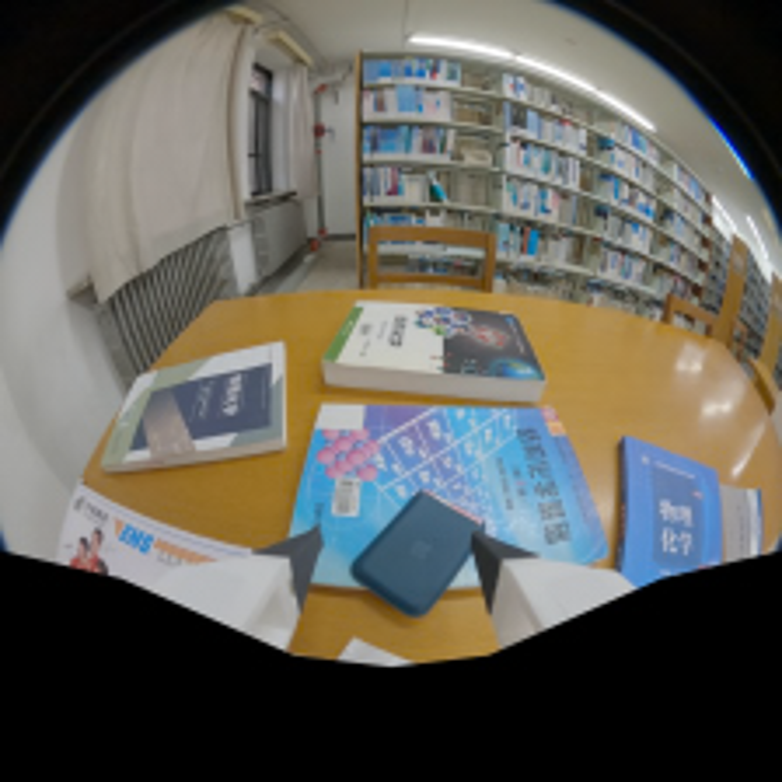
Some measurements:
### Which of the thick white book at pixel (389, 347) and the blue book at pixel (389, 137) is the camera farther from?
The blue book

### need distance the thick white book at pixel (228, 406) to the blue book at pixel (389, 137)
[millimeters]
2002 millimeters

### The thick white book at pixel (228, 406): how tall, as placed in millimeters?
21 millimeters

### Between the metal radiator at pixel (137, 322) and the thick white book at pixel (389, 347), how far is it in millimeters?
1333 millimeters

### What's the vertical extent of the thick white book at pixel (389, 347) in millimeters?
34 millimeters

